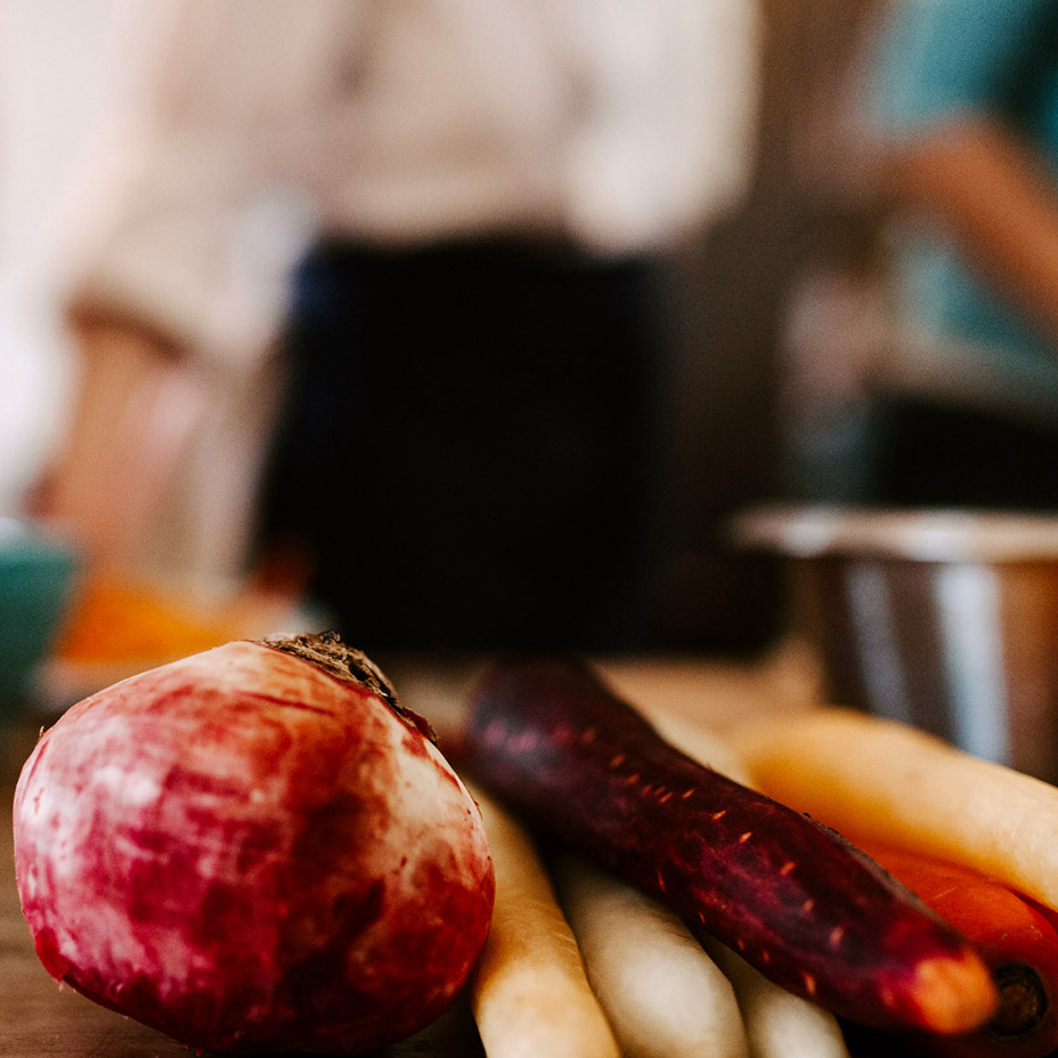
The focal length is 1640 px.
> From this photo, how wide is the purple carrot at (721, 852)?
The real-world width of the purple carrot at (721, 852) is close to 34 mm.
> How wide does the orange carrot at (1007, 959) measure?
For the orange carrot at (1007, 959), the width is 40 mm.
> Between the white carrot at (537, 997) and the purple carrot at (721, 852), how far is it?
As the crow flies, the purple carrot at (721, 852) to the white carrot at (537, 997) is 54 mm.
